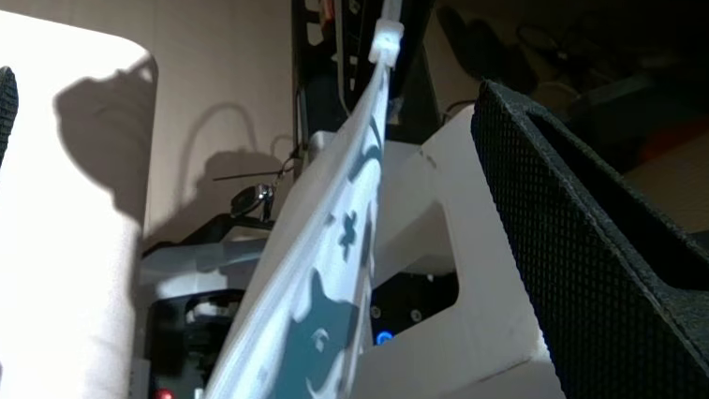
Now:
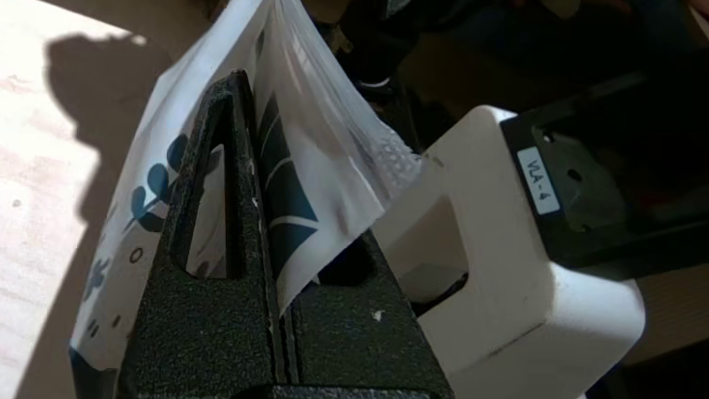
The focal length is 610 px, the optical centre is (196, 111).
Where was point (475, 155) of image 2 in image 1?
[465, 162]
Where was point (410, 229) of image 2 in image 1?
[409, 226]
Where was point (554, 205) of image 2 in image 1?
hidden
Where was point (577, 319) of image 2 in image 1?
hidden
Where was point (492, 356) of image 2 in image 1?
[479, 383]
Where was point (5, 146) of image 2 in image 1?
out of view
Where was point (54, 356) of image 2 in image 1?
out of view
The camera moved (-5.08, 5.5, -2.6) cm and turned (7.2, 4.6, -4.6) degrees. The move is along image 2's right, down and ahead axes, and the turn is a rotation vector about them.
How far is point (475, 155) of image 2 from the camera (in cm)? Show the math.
Match in image 1: (465, 162)
Lens distortion: small
Without the rotation = (465, 162) rotated by (-7.2, -4.6, 4.6) degrees = (405, 257)
Shift in y = 257 − 155 = 102 px
Pixels from centre = 257 − 111 = 146 px
Depth = (focal length × move down − pixels from centre × move ahead) ÷ shift = (610 × 5.5 − 146 × (-2.6)) ÷ 102 = (3355 − (-379.6)) ÷ 102 = 3734.6 ÷ 102 = 36.6 cm
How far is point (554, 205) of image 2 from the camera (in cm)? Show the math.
Match in image 1: hidden, so can't triangulate
Depth ≈ 30.9 cm
